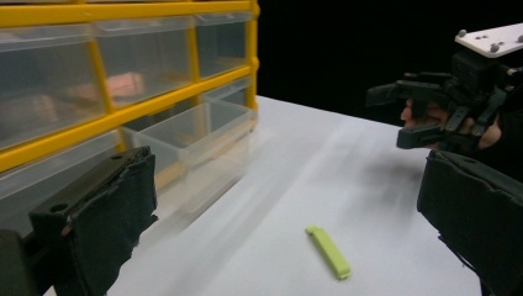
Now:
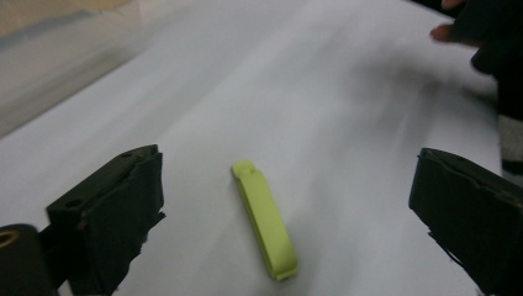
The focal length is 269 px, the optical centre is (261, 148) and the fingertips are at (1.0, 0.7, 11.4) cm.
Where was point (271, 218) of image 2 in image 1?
[333, 249]
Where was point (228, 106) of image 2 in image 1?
[297, 198]
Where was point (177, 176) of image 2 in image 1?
[277, 237]
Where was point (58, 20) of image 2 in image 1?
[198, 165]
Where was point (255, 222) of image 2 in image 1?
[325, 252]
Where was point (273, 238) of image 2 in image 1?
[335, 257]
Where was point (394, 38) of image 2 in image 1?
[387, 149]
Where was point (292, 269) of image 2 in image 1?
[349, 272]
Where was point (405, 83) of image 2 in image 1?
[398, 174]
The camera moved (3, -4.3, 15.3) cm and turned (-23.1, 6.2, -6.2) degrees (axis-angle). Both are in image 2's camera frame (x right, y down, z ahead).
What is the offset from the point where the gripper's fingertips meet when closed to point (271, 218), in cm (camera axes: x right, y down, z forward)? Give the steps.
Same point in image 1: (333, 249)
Lens distortion: small
Without the rotation = (333, 249) rotated by (23.1, -6.2, 6.2) degrees = (294, 140)
Disparity in y = 140 - 218 = -78 px
Pixels from centre = 140 - 148 = -8 px
Depth = (focal length * move down - pixels from centre * move ahead) / disparity = (269 * (-4.3) - (-8) * 15.3) / (-78) = (-1156.7 - (-122.4)) / (-78) = -1034.3 / (-78) = 13.3 cm
Right of the camera = (x - centre x) * depth / focal length = (271 - 261) * 13.3 / 269 = 0.5 cm
Down from the camera = (y - centre y) * depth / focal length = (218 - 148) * 13.3 / 269 = 3.5 cm
From the fingertips = (right, down, depth) - fingertips = (0.5, 3.5, 13.3) - (1.0, 0.7, 11.4) = (-0.5, 2.8, 1.9) cm
Is that point where the fingertips would close? no
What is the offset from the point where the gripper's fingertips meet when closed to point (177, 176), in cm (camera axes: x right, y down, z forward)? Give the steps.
Same point in image 1: (277, 237)
Lens distortion: small
Without the rotation = (277, 237) rotated by (23.1, -6.2, 6.2) degrees = (244, 125)
Disparity in x = 244 - 177 = 67 px
Pixels from centre = 244 - 261 = -17 px
Depth = (focal length * move right - pixels from centre * move ahead) / disparity = (269 * 3 - (-17) * 15.3) / 67 = (807 - (-260.1)) / 67 = 1067.1 / 67 = 15.9 cm
Right of the camera = (x - centre x) * depth / focal length = (177 - 261) * 15.9 / 269 = -5.0 cm
Down from the camera = (y - centre y) * depth / focal length = (176 - 148) * 15.9 / 269 = 1.7 cm
From the fingertips = (right, down, depth) - fingertips = (-5.0, 1.7, 15.9) - (1.0, 0.7, 11.4) = (-6.0, 1.0, 4.5) cm
Is that point where the fingertips would close? no
